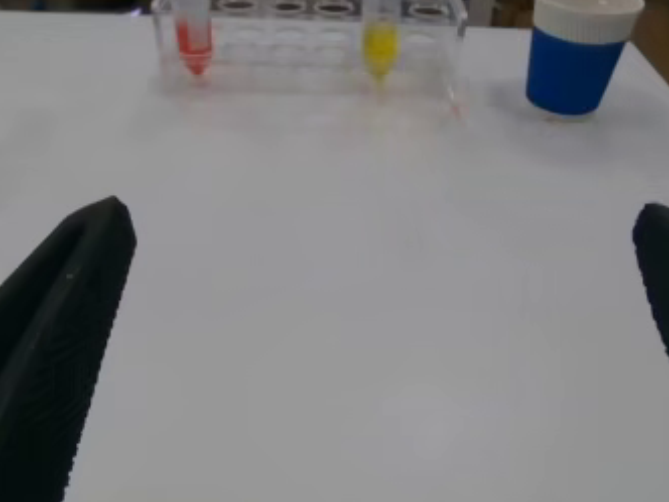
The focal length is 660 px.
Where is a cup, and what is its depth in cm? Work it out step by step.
Location: (585, 9)
Opposite edges: (530, 43), (620, 51)
Apparent span = √((620 − 530)² + (51 − 43)²) = 90 px
Physical span ≈ 6.5 cm
Depth = focal length × physical span / apparent span = 660 × 6.5 / 90 = 47.7 cm
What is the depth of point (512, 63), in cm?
60.8
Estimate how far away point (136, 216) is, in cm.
41.4
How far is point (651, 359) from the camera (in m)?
0.34
